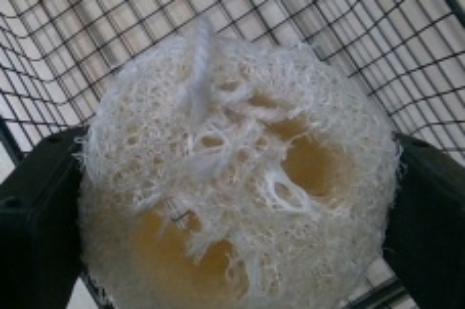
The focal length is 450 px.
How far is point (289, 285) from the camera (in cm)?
7.1
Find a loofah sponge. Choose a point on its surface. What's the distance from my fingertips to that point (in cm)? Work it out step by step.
Where the fingertips would meet: pixel (220, 148), depth ≈ 11.2 cm
Loofah sponge: pixel (238, 158), depth ≈ 6.9 cm
Forward = object depth - fingertip depth = 6.9 - 11.2 = -4.3 cm
Right of the fingertips ≈ -0.1 cm
Down from the fingertips ≈ -0.1 cm
Distance = √(forward² + right² + down²) = √((-4.3)² + (-0.1)² + (-0.1)²) = 4.3 cm
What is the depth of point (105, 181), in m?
0.070
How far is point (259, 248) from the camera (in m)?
0.071
